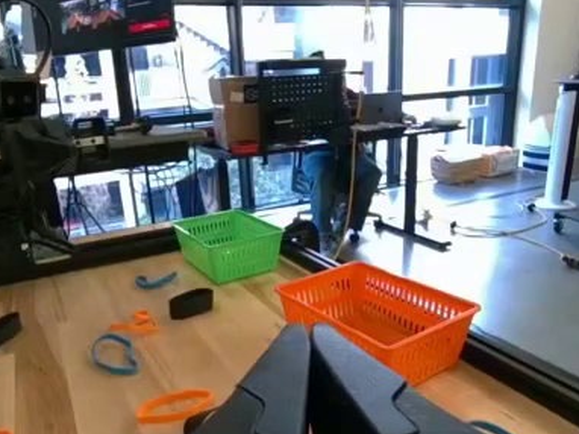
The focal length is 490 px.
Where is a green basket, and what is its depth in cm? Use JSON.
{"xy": [220, 229], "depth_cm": 76.3}
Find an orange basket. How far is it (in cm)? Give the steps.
Location: (402, 319)
Opposite edges: (294, 281), (459, 351)
Apparent size = √((459 - 294)² + (351 - 281)²) = 179 px
Physical size ≈ 15.9 cm
Depth = focal length × physical size / apparent size = 490 × 15.9 / 179 = 43.5 cm
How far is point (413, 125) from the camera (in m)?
2.980
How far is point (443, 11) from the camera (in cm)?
410.3
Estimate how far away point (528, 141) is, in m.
4.588
